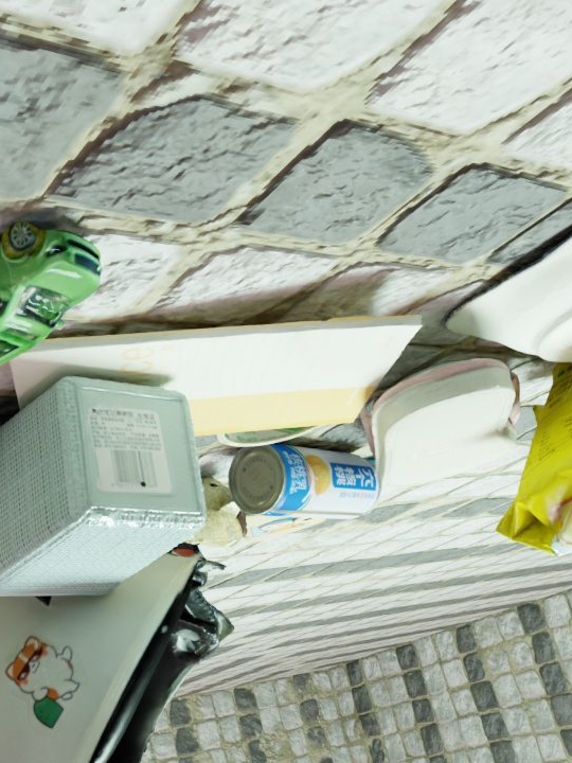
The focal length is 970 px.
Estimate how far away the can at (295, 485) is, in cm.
74.6
